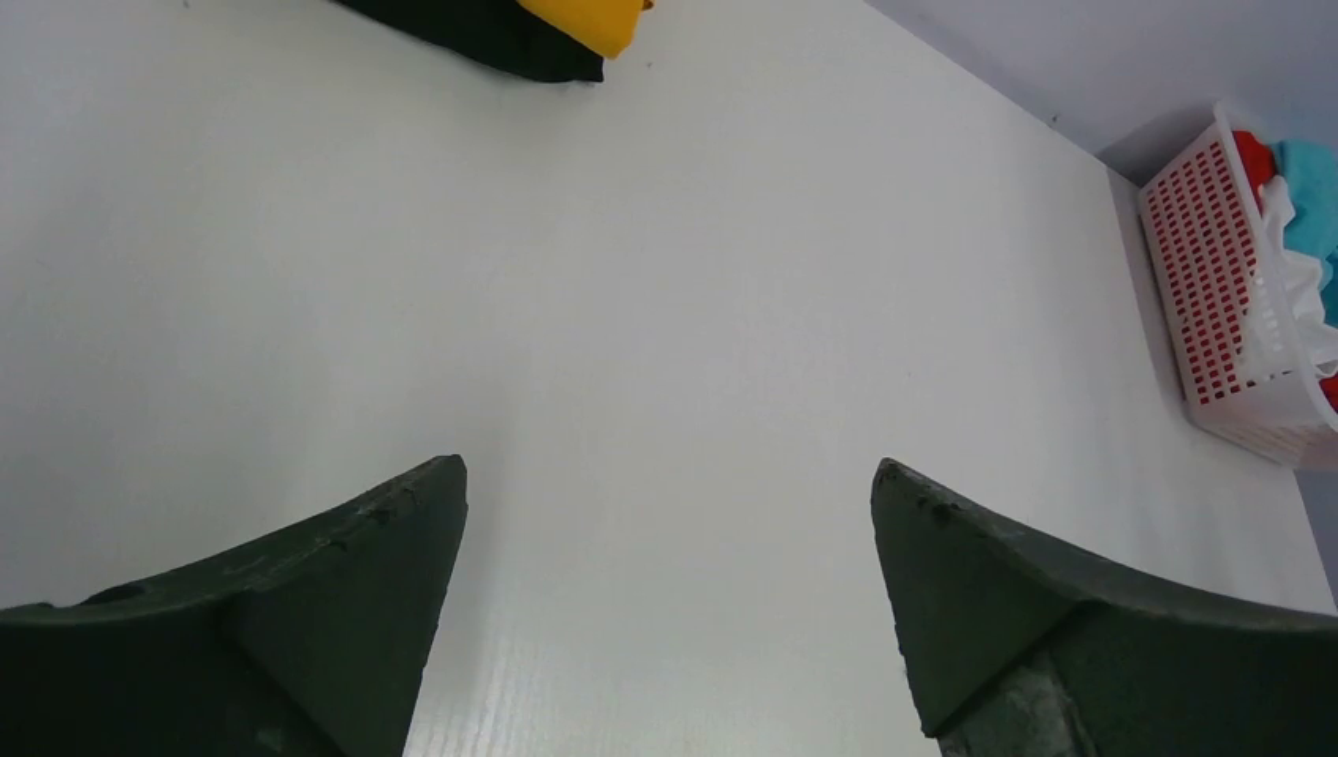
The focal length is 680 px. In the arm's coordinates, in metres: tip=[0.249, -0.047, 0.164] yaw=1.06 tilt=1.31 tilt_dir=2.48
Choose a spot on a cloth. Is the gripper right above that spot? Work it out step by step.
Cloth: at (554, 54)
Where the gripper would land: (479, 564)
Gap right in the picture ≈ 0.004 m
Gap up in the picture ≈ 0.263 m
Picture right, in the arm's axes = (cos(yaw), sin(yaw)) = (cos(1.06), sin(1.06)) = (0.489, 0.872)
Picture up, in the arm's axes = (-sin(yaw), cos(yaw)) = (-0.872, 0.489)
Move = gap right * picture right + gap up * picture up = 0.004 * (0.489, 0.872) + 0.263 * (-0.872, 0.489) = (-0.227, 0.132) m
Goal = tip + move = (0.249, -0.047) + (-0.227, 0.132) = (0.022, 0.085) m
Length of the move = sqrt((-0.227)^2 + 0.132^2) = 0.263 m
Lined up (within 0.02 m)? 0.263 >= 0.02, so no
